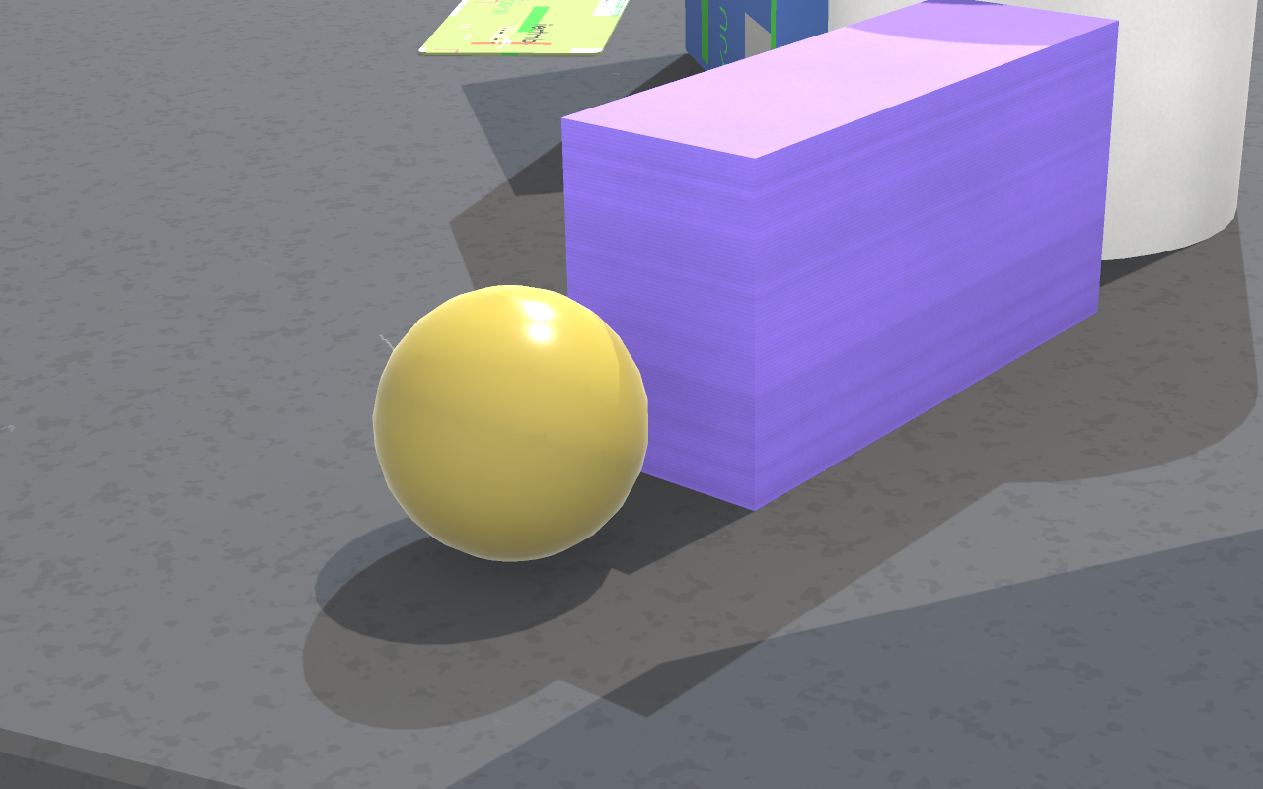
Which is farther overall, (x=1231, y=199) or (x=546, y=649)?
(x=1231, y=199)

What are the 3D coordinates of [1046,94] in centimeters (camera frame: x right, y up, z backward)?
(7.1, 5.2, -34.7)

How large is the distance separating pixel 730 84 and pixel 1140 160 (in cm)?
11.6

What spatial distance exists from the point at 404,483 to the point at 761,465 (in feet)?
0.189

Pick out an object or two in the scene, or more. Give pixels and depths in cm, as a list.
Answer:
- block (842, 231): 30.8 cm

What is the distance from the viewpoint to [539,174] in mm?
474

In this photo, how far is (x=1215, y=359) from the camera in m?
0.359

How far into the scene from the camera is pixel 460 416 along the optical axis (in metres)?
0.272

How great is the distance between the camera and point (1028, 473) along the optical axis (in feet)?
1.042

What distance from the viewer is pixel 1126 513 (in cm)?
30.4

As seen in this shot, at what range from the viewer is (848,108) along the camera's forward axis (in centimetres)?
30.9

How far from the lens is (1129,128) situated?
39.9 cm

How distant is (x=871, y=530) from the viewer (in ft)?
0.988

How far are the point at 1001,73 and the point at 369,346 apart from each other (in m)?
0.126

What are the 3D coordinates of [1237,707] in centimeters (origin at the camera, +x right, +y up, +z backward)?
(7.6, -4.0, -25.4)

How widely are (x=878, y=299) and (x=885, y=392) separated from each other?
17 millimetres

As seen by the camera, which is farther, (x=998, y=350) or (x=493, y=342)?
(x=998, y=350)

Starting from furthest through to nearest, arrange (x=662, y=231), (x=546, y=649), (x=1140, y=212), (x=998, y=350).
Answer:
(x=1140, y=212) → (x=998, y=350) → (x=662, y=231) → (x=546, y=649)
